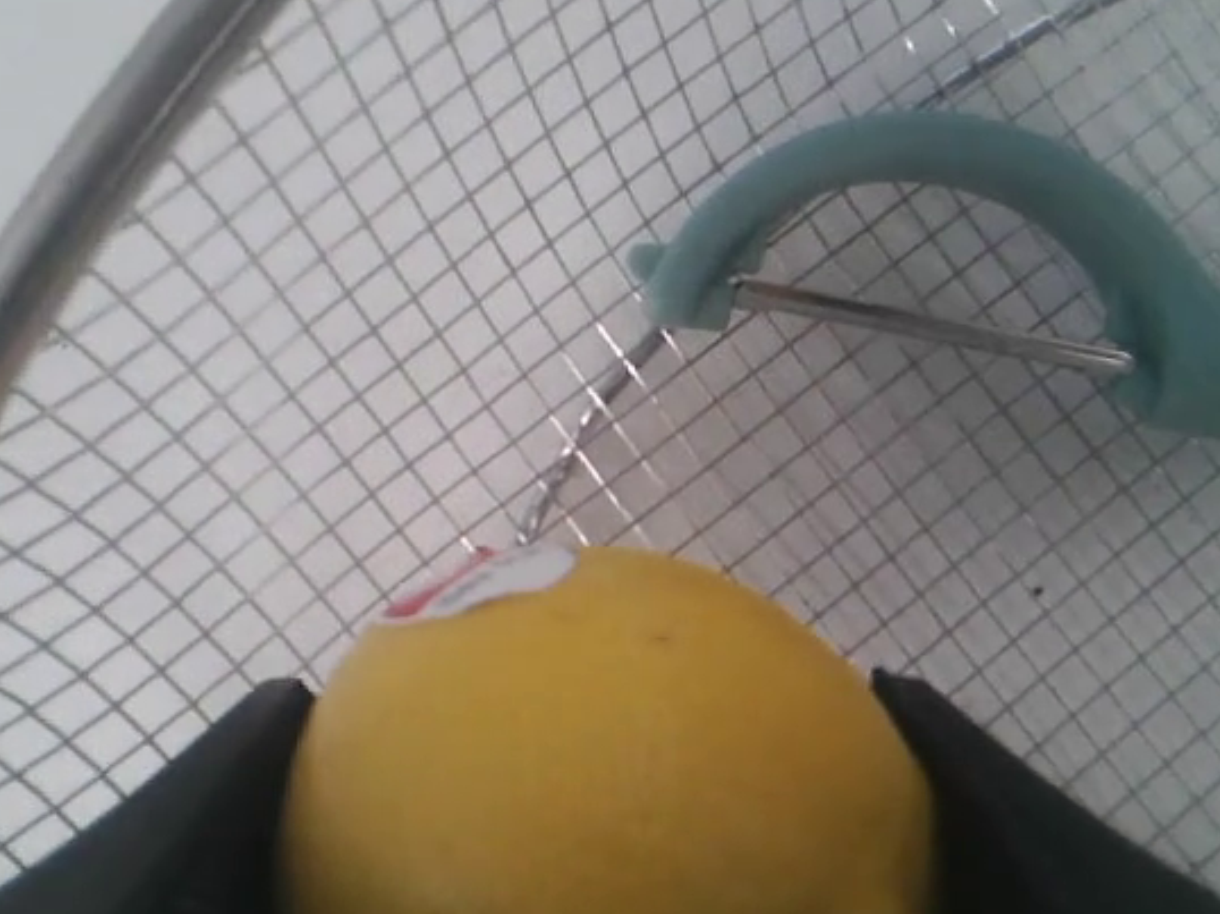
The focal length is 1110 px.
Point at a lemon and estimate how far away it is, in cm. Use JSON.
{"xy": [608, 815], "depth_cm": 7.9}
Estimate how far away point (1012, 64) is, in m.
0.163
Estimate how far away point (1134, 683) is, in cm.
16.2
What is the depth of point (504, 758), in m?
0.083
